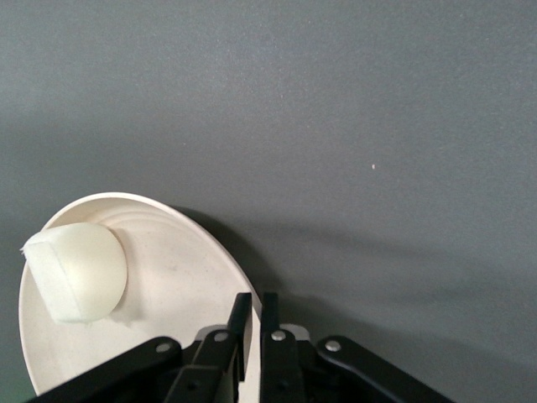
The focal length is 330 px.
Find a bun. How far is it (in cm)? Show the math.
Location: (80, 270)
Endpoints: (61, 226), (101, 318)
Apparent span = √((101 − 61)² + (318 − 226)²) = 100 px
Physical span ≈ 6.0 cm
Distance from the camera = focal length × physical span ÷ apparent span = 330 × 6.0 ÷ 100 = 19.8 cm
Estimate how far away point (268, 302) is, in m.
0.15
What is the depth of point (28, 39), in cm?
23.8
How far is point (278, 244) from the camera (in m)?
0.19
